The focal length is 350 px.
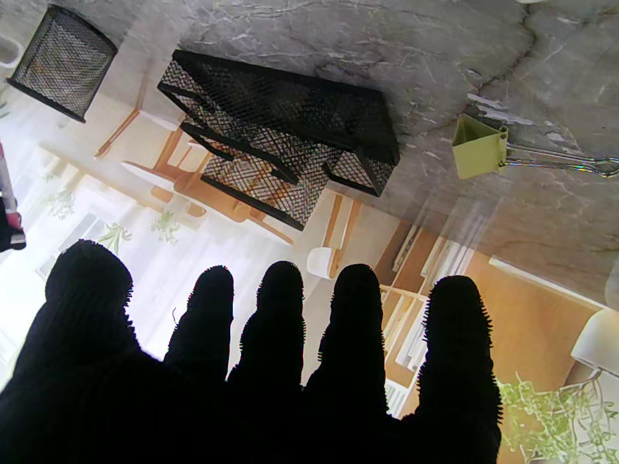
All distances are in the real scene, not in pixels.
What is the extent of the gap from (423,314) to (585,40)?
1.366 feet

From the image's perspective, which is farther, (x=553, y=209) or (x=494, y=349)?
(x=494, y=349)

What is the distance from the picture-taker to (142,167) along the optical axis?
67.9cm

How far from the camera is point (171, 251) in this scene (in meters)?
0.58

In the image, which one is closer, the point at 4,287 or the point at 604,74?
the point at 604,74

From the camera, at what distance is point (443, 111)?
22.8cm

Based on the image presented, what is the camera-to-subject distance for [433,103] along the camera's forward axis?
0.736 ft

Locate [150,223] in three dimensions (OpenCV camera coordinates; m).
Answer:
(-0.291, -0.016, 0.614)

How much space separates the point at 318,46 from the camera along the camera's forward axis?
0.22m

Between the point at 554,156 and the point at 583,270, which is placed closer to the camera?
the point at 554,156

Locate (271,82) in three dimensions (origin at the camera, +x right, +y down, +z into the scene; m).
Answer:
(-0.030, -0.113, 0.266)

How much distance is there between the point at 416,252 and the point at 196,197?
1.245 ft

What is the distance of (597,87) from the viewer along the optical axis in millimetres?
161

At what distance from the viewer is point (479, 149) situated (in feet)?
0.73

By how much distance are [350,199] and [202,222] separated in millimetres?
253

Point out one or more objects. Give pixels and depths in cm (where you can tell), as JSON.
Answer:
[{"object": "pink cap", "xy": [15, 220]}, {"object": "green binder clip", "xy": [480, 154], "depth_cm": 22.8}, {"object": "black mesh pen cup", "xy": [65, 60]}, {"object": "black mesh desk organizer", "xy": [281, 129]}]

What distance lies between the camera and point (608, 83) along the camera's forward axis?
15.7 cm

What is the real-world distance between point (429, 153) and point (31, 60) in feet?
1.42
